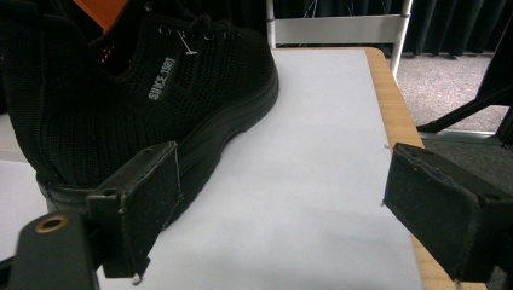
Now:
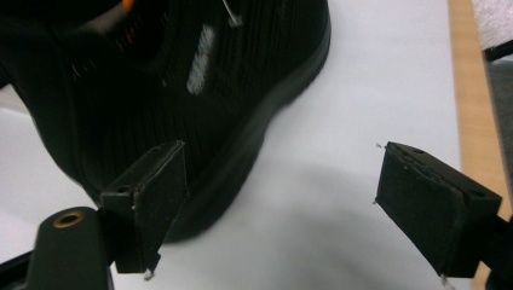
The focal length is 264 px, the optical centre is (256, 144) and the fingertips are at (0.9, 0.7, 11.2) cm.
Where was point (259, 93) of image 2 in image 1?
[213, 109]
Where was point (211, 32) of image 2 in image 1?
[172, 62]
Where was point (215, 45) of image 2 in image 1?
[174, 69]
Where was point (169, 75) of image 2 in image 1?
[134, 88]
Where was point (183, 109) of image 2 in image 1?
[143, 113]
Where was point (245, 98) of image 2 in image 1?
[199, 110]
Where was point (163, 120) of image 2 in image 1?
[124, 119]
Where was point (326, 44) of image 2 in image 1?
[273, 88]
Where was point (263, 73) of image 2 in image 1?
[215, 92]
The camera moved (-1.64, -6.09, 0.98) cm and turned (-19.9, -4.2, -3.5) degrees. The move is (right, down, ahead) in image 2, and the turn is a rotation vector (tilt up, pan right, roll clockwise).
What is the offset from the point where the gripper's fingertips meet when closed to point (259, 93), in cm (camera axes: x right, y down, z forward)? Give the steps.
Match in image 1: (213, 109)
Lens distortion: small
Corrected for the turn = (213, 109) rotated by (19.9, 4.2, 3.5) degrees = (234, 5)
Shift in y = 5 - 93 = -88 px
Pixels from centre = 5 - 144 = -139 px
Depth = (focal length * move down - pixels from centre * move ahead) / shift = (264 * (-6.09) - (-139) * 0.98) / (-88) = (-1607.76 - (-136.22)) / (-88) = -1471.54 / (-88) = 16.7 cm
Right of the camera = (x - centre x) * depth / focal length = (259 - 256) * 16.7 / 264 = 0.2 cm
Down from the camera = (y - centre y) * depth / focal length = (93 - 144) * 16.7 / 264 = -3.2 cm
From the fingertips = (right, down, depth) - fingertips = (0.2, -3.2, 16.7) - (0.9, 0.7, 11.2) = (-0.7, -3.9, 5.5) cm
If I closed now, would that point be between the fingertips? no
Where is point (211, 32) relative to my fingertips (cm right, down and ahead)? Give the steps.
Match in image 1: (172, 62)
Lens distortion: small
Corrected for the turn = (172, 62) rotated by (19.9, 4.2, 3.5) degrees = (188, -58)
Shift in y = -58 - 32 = -90 px
Pixels from centre = -58 - 144 = -202 px
Depth = (focal length * move down - pixels from centre * move ahead) / shift = (264 * (-6.09) - (-202) * 0.98) / (-90) = (-1607.76 - (-197.96)) / (-90) = -1409.8 / (-90) = 15.7 cm
Right of the camera = (x - centre x) * depth / focal length = (211 - 256) * 15.7 / 264 = -2.7 cm
Down from the camera = (y - centre y) * depth / focal length = (32 - 144) * 15.7 / 264 = -6.7 cm
From the fingertips = (right, down, depth) - fingertips = (-2.7, -6.7, 15.7) - (0.9, 0.7, 11.2) = (-3.6, -7.4, 4.5) cm
If I closed now, would that point be between the fingertips? no
